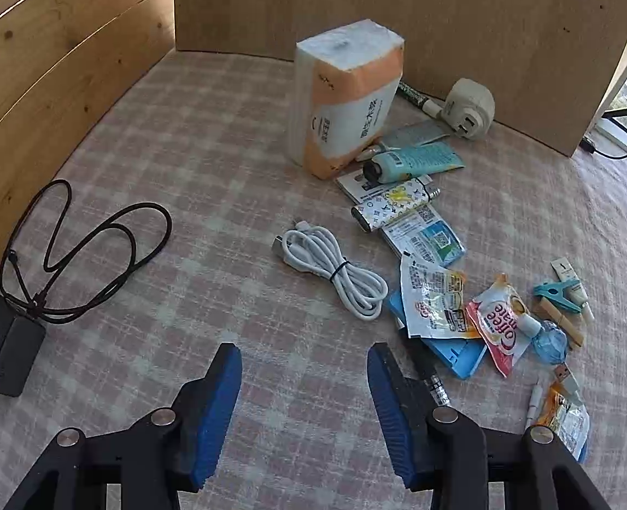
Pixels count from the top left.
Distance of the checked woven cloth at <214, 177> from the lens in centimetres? 26.2
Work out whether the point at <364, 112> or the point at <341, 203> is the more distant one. point at <341, 203>
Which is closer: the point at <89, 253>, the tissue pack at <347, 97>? tissue pack at <347, 97>
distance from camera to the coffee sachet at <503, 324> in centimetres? 21.2
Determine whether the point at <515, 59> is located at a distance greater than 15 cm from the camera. yes
